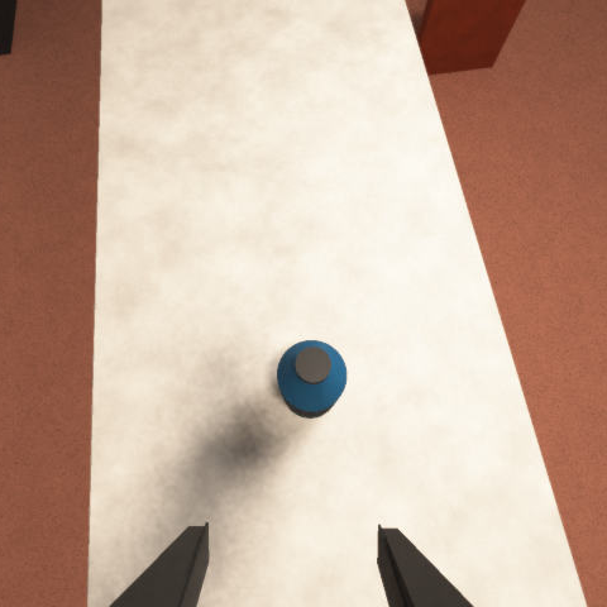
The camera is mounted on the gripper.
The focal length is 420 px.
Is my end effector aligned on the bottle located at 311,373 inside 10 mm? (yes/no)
no
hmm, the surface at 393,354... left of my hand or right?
Right for the surface at 393,354.
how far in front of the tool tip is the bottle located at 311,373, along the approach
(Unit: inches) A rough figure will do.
Roughly 10 in ahead of the tips.
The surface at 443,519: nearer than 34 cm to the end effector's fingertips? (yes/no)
no
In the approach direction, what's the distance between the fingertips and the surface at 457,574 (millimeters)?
Roughly 314 mm.
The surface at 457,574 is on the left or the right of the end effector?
right
